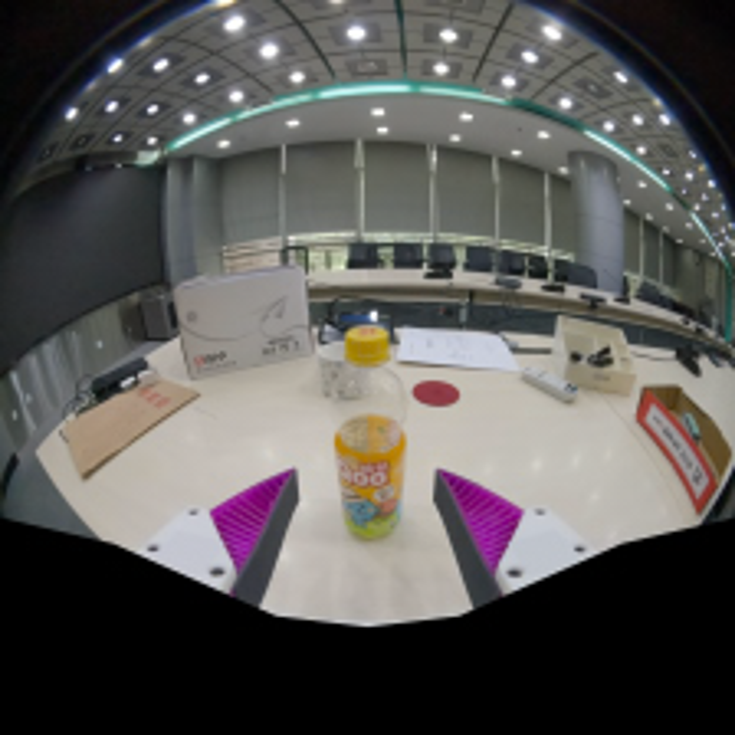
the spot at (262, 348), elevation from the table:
4.4 cm.
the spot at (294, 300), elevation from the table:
14.8 cm.
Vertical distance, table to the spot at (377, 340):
21.0 cm.
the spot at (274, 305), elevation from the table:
14.2 cm.
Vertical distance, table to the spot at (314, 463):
0.0 cm.
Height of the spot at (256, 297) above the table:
16.8 cm.
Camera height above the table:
27.4 cm.
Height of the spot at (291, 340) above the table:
5.1 cm.
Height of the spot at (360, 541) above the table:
0.0 cm.
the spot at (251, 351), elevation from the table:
4.3 cm.
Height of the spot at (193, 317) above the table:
15.2 cm.
